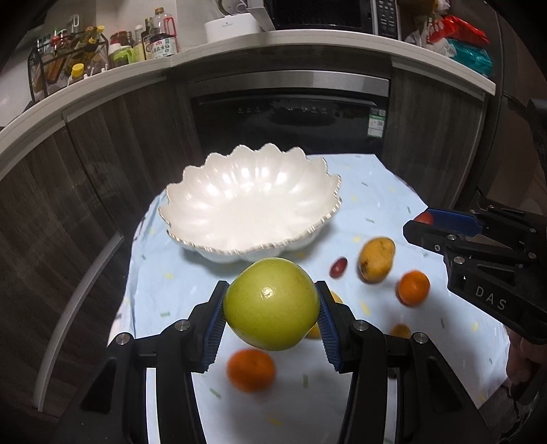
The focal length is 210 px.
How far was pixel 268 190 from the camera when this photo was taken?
0.400 metres

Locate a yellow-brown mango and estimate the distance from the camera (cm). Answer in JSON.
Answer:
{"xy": [376, 260], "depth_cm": 23.6}

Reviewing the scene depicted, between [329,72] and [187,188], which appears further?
[329,72]

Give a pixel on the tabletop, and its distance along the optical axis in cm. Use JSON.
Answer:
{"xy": [393, 191], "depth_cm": 37.3}

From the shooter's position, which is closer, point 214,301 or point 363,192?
point 214,301

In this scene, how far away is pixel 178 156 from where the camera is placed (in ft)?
2.051

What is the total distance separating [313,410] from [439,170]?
2.254ft

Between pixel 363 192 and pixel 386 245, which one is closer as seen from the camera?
pixel 386 245

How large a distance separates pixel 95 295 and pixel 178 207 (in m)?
0.348

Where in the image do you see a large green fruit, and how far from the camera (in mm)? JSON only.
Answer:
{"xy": [271, 304], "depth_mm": 85}

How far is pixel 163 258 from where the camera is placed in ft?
0.982

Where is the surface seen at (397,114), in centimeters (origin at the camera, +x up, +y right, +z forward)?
(31.3, 33.6, 42.0)

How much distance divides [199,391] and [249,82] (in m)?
0.657

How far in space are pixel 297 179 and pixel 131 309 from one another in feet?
1.171

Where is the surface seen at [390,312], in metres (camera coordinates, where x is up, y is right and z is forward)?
(-0.099, 0.147, 0.215)

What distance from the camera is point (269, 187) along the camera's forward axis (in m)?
0.404

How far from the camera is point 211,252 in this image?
0.725ft

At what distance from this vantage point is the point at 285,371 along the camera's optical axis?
0.183 m

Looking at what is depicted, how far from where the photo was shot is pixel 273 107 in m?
0.515

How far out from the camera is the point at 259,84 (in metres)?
0.469
